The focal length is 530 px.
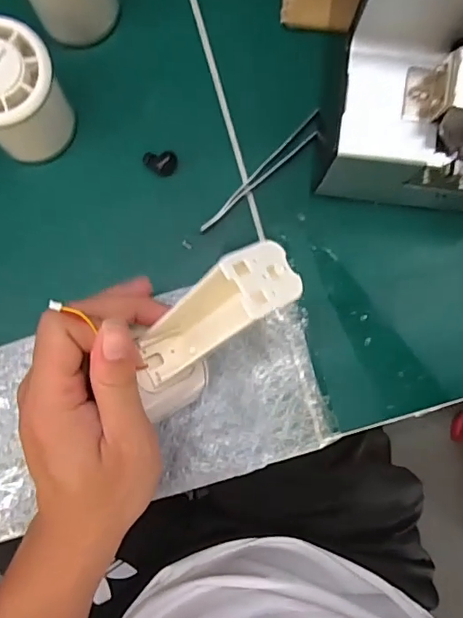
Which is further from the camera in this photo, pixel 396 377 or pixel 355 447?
pixel 355 447

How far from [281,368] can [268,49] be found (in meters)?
0.206

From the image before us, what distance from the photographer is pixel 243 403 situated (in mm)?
331

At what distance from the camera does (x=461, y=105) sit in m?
0.256

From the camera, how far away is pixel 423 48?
27.6 centimetres

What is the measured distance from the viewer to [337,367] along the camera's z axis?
33.8 cm

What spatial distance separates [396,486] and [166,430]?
0.805 ft

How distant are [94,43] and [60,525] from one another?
29.6 cm

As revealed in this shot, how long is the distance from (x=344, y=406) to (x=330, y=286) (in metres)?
0.079

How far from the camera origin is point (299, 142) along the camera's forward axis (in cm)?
35.1

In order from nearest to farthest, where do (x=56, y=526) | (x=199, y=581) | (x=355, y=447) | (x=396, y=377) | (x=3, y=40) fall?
1. (x=56, y=526)
2. (x=3, y=40)
3. (x=396, y=377)
4. (x=199, y=581)
5. (x=355, y=447)

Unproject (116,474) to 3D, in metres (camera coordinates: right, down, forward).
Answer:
(-0.054, 0.079, 0.242)

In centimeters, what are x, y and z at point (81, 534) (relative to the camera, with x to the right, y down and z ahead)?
(-7.4, 11.2, 25.0)

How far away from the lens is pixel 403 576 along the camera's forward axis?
1.468 feet

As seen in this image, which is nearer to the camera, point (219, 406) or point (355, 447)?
point (219, 406)

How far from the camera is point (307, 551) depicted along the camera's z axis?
0.420 metres

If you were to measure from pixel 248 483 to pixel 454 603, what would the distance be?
2.525 feet

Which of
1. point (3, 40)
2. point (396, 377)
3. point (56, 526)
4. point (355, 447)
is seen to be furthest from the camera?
point (355, 447)

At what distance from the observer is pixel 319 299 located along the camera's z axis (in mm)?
346

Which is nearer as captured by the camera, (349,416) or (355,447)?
(349,416)

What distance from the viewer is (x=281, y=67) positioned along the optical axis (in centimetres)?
36.1

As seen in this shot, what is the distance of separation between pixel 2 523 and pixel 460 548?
988 mm

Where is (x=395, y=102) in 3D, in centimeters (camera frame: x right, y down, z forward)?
(8.3, -10.1, 27.8)
